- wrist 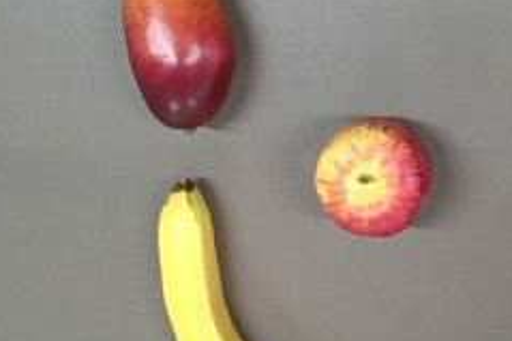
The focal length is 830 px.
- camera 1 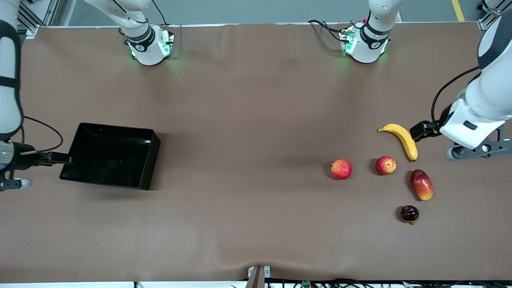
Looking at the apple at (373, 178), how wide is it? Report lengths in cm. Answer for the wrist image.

7.0

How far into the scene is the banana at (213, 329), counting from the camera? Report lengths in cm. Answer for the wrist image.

57.1

